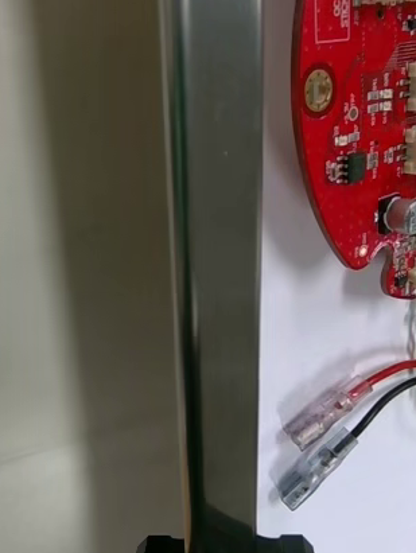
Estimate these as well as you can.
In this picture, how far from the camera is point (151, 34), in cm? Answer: 9.5 cm.
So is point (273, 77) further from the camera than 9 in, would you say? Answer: No
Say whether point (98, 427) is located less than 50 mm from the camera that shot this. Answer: No
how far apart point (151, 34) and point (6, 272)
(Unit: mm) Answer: Best guess: 49 mm.
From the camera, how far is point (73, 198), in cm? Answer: Around 9.7 cm.
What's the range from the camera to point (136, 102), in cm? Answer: I'd estimate 9.8 cm.
